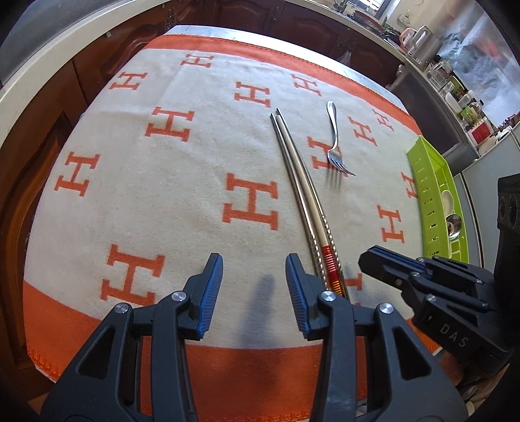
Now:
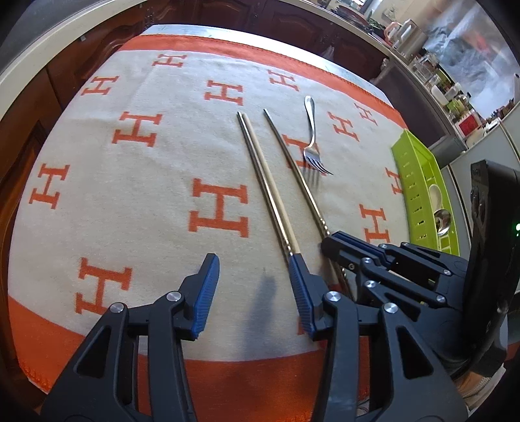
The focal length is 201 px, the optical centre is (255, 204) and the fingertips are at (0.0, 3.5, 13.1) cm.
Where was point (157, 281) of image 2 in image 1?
[190, 269]
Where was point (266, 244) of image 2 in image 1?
[294, 237]
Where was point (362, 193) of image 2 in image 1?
[379, 195]
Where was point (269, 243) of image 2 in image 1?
[297, 237]
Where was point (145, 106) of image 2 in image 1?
[176, 102]
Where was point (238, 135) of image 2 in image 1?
[267, 135]
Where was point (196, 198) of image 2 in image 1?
[229, 192]
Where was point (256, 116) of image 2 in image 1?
[283, 118]
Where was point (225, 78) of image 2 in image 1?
[252, 80]
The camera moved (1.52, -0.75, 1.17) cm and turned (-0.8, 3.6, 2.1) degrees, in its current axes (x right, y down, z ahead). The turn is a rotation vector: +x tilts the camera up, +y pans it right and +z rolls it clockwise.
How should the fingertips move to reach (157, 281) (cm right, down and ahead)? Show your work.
Same point in image 1: (190, 269)
Lens distortion: too large to triangulate
Estimated depth ≈ 12.7 cm
Right of the camera ≈ -7.2 cm
Down from the camera ≈ 5.7 cm
From the fingertips = (right, down, depth) − fingertips = (-7.2, 5.7, 12.7) − (0.0, 3.5, 13.1) = (-7.2, 2.2, -0.4) cm
Would closing now pinch that exact spot? no
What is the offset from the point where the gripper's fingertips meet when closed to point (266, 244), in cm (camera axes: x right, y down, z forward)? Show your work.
Same point in image 1: (294, 237)
Lens distortion: too large to triangulate
Estimated depth ≈ 16.5 cm
Right of the camera = (x − centre x) × depth / focal length = (266 − 255) × 16.5 / 201 = 0.9 cm
Down from the camera = (y − centre y) × depth / focal length = (244 − 204) × 16.5 / 201 = 3.3 cm
From the fingertips = (right, down, depth) − fingertips = (0.9, 3.3, 16.5) − (0.0, 3.5, 13.1) = (0.9, -0.2, 3.4) cm
Would closing now pinch that exact spot? no
